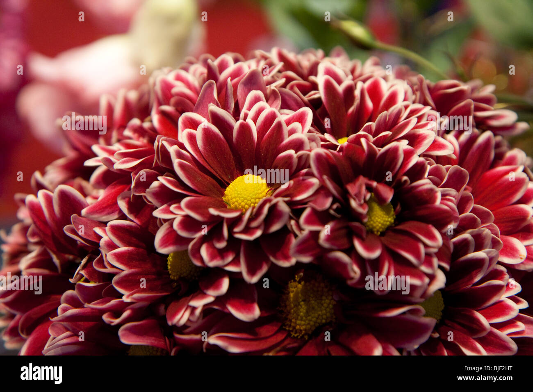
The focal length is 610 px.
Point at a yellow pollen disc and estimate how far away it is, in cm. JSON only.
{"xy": [307, 305], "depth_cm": 17.9}
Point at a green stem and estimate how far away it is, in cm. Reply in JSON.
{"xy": [374, 44], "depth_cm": 26.3}
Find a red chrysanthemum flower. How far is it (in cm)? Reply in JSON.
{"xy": [379, 214], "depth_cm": 17.7}
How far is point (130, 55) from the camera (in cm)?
34.6
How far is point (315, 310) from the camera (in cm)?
17.9
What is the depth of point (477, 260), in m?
0.176
